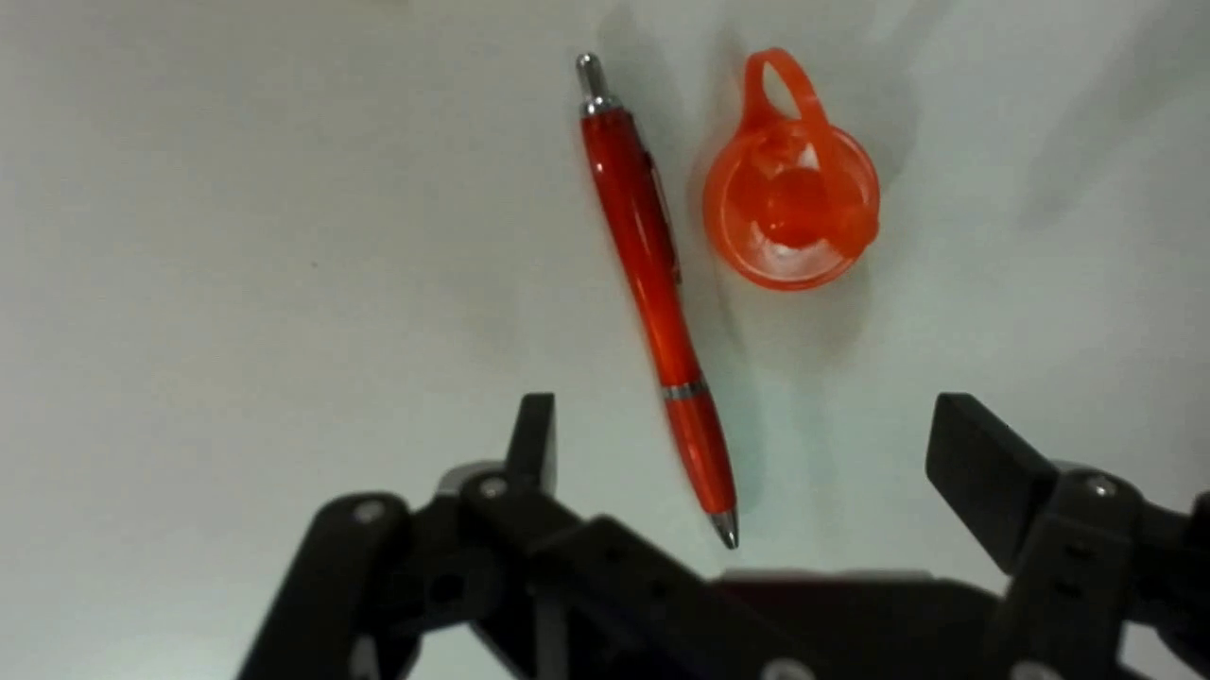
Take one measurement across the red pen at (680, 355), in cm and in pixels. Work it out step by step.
Actual size ≈ 13.8 cm
Edge pixels: (586, 54), (738, 542)
Size in pixels = √((738 − 586)² + (542 − 54)²) = 511 px
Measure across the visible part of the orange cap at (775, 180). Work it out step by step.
Actual size ≈ 3.8 cm
Edge pixels: (706, 232), (842, 131)
Size in pixels = √((842 − 706)² + (232 − 131)²) = 169 px
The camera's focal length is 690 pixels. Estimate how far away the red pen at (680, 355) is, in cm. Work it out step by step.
Depth = focal length × actual size / size in pixels = 690 × 13.8 / 511 = 18.6 cm
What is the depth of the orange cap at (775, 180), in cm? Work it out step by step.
Depth = focal length × actual size / size in pixels = 690 × 3.8 / 169 = 15.5 cm
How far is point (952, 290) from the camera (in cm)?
18.9
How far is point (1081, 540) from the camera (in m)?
0.094
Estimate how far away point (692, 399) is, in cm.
18.3
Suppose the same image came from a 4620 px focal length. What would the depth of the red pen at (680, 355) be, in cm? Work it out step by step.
Depth = focal length × actual size / size in pixels = 4620 × 13.8 / 511 = 124.8 cm
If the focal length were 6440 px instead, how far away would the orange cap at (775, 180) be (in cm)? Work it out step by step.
Depth = focal length × actual size / size in pixels = 6440 × 3.8 / 169 = 144.8 cm
